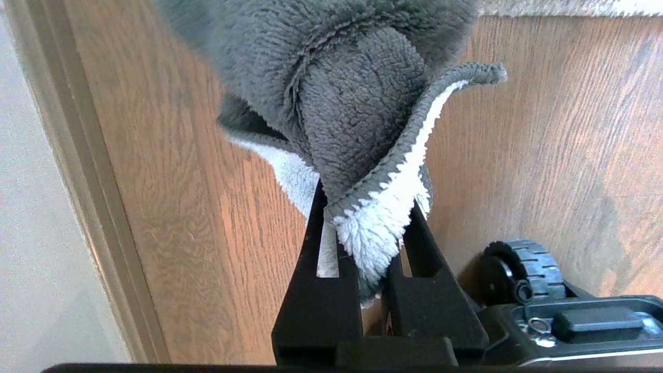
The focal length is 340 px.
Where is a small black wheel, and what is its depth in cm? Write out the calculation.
Pixel: (516, 260)
Endpoints: (479, 274), (558, 267)
Span in the image = sqrt((558 - 479)^2 + (274 - 267)^2) = 79 px
Physical span: about 12.3 cm
Distance = focal length * physical span / span in the image = 340 * 12.3 / 79 = 52.9 cm
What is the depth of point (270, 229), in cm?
53.1
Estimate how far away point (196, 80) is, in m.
0.426
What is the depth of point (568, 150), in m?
0.523
